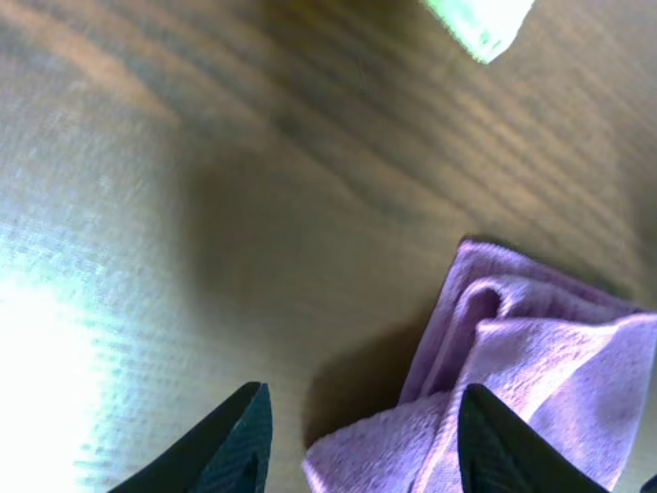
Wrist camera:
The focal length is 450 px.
true distance the point at (166, 388) to the point at (424, 59) ... 16.7 centimeters
the point at (575, 23) to the point at (62, 341) dist ... 26.5 centimeters
the point at (575, 23) range from camera ... 21.5 centimeters
the point at (62, 341) depth (from camera) ... 15.3 centimeters
distance from camera to the point at (166, 388) ... 16.6 centimeters
farther one between the point at (520, 229) and the point at (174, 80) ... the point at (520, 229)
which farther the point at (151, 56) vs the point at (424, 59) ... the point at (424, 59)
